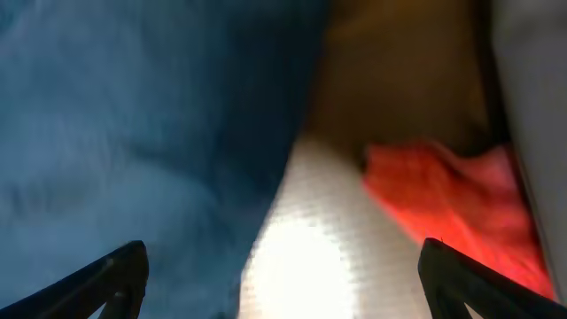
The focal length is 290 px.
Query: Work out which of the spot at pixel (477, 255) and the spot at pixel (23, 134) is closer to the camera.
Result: spot at pixel (477, 255)
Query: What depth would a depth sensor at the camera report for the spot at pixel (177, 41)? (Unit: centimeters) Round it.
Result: 13
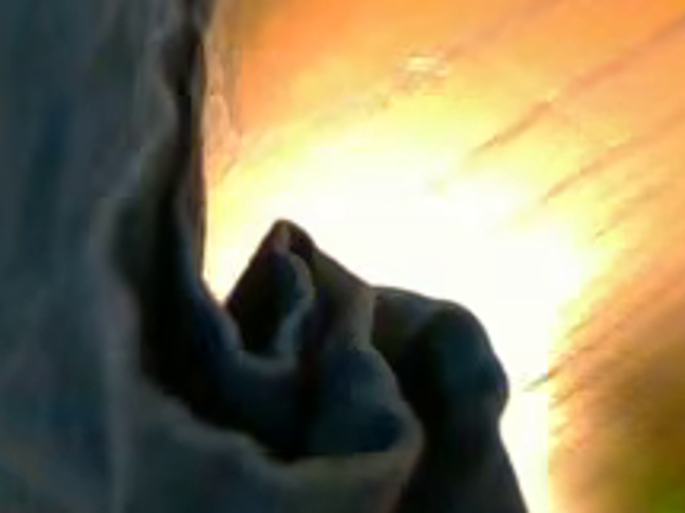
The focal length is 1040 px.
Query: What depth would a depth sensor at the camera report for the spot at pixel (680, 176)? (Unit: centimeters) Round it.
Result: 23
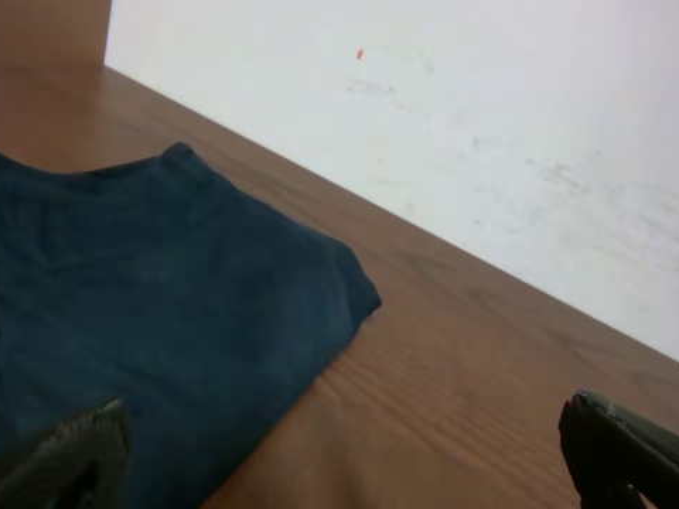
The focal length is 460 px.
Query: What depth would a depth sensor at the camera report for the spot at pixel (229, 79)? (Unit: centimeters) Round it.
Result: 62
